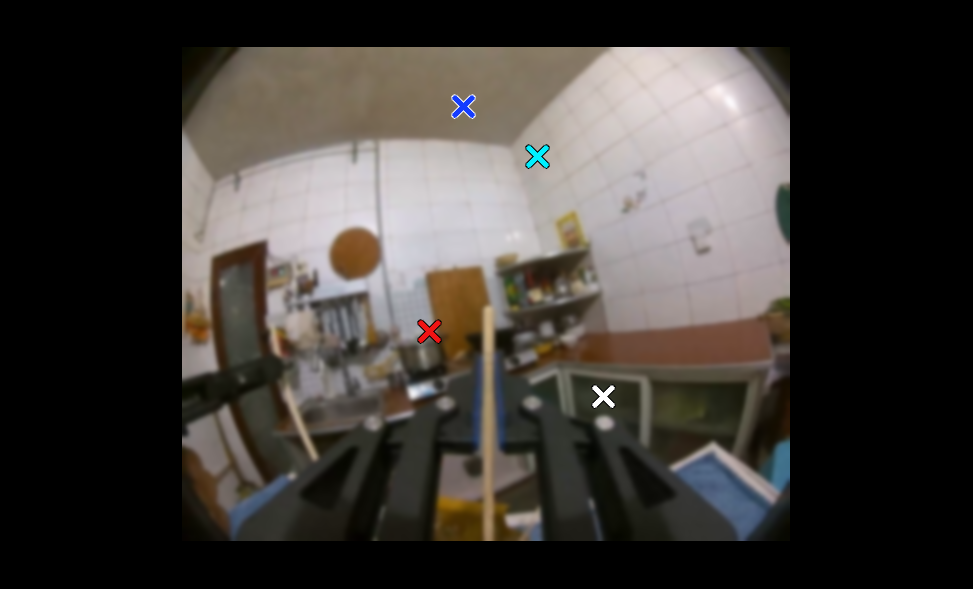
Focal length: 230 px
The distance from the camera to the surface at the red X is one hundred fifty-four centimetres.
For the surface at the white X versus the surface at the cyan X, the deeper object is the surface at the cyan X.
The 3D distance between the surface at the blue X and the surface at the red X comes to one hundred eighty-one centimetres.
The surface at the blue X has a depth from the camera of one hundred forty-four centimetres.
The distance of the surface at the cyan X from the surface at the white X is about two hundred centimetres.
